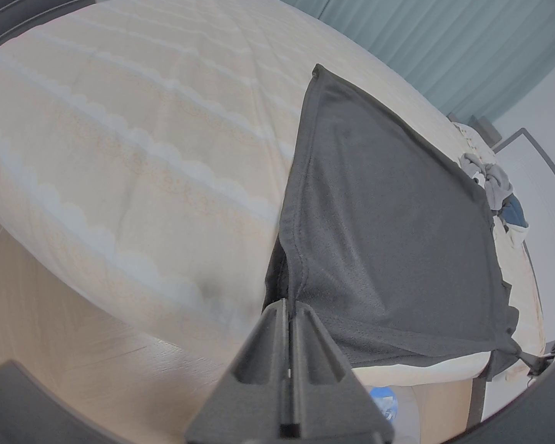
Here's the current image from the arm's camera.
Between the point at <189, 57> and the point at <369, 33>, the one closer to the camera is the point at <189, 57>.
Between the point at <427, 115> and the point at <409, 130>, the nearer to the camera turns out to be the point at <409, 130>.
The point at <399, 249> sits 19 cm from the camera.
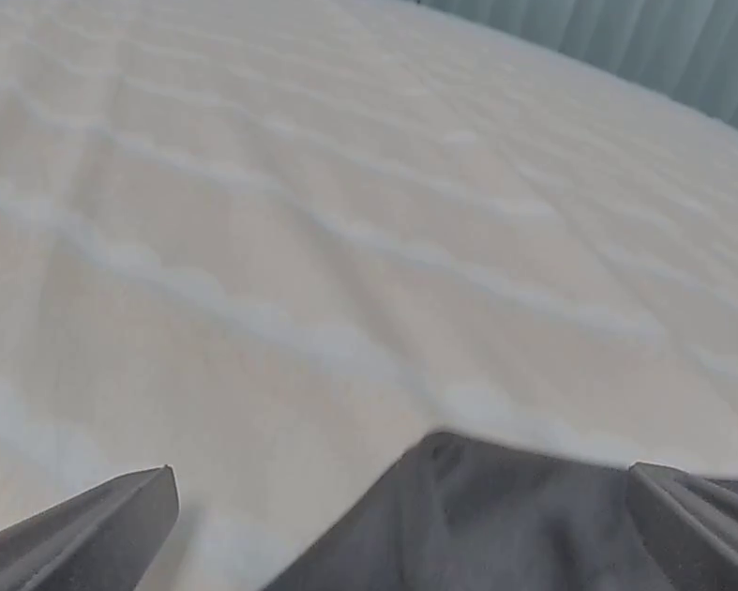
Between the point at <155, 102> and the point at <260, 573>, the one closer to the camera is the point at <260, 573>.
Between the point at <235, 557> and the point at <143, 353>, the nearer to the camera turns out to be the point at <235, 557>.
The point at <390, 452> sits 15 cm from the camera.
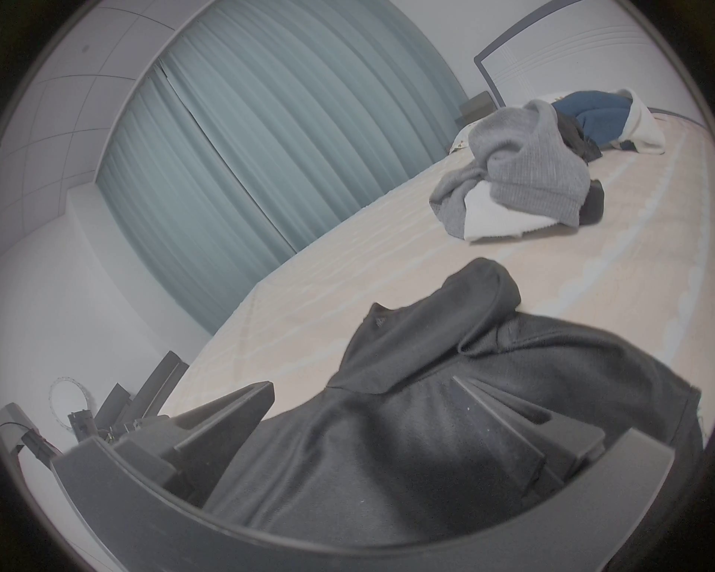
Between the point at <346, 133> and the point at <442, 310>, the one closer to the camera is the point at <442, 310>.
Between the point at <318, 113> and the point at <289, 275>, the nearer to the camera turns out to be the point at <289, 275>.
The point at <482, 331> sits 11 cm from the camera.
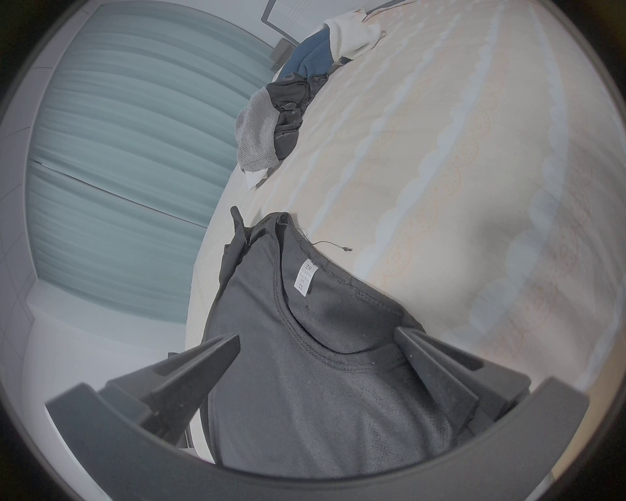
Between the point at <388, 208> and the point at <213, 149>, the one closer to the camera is the point at <388, 208>.
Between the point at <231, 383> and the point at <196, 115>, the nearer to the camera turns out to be the point at <231, 383>.
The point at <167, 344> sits 161 cm from the camera.
